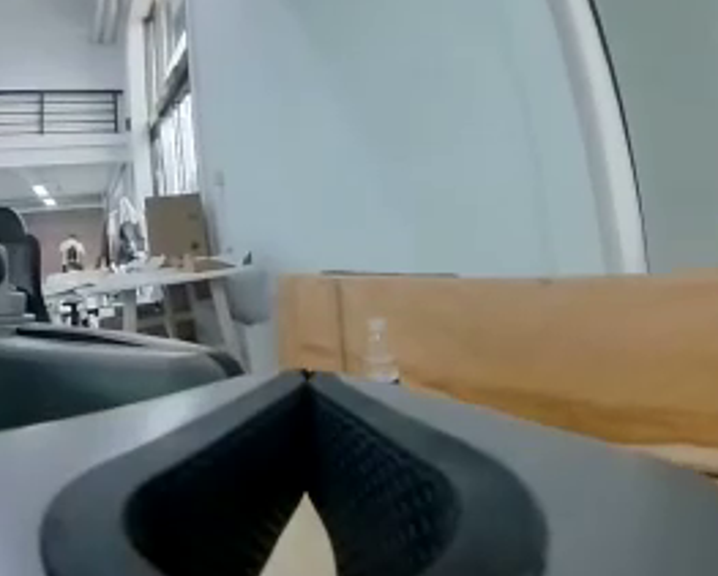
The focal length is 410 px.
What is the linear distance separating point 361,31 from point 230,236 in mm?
1471

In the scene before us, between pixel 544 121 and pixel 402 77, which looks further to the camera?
pixel 402 77

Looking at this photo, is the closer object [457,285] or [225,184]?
[457,285]

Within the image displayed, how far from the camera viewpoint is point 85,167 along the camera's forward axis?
19.658ft

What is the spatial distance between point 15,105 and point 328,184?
726.0 cm

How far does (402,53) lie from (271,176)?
926mm

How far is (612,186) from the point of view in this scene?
72.9 cm

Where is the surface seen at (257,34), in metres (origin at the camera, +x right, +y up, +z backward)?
(-0.468, 1.173, -1.642)

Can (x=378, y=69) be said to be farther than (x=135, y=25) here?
No

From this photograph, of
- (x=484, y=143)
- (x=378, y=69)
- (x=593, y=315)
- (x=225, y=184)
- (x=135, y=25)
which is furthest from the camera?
(x=135, y=25)

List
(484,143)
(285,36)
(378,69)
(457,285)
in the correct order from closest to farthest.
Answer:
1. (484,143)
2. (457,285)
3. (378,69)
4. (285,36)

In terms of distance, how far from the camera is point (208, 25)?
2198 mm

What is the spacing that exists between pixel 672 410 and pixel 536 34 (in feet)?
2.33

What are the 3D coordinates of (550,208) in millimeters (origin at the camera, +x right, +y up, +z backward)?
(370, 139, -758)

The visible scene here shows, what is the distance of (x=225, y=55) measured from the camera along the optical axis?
2012 mm

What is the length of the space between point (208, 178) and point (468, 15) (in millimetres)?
2138

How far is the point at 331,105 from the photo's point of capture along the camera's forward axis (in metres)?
1.28

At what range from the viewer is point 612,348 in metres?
0.69

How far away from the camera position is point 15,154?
5.28 meters

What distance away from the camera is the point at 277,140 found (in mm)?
1643

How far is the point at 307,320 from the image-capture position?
1.53 meters

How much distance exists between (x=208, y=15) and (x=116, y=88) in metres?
5.32

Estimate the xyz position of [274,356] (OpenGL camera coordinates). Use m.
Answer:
(-0.365, -0.305, -1.825)
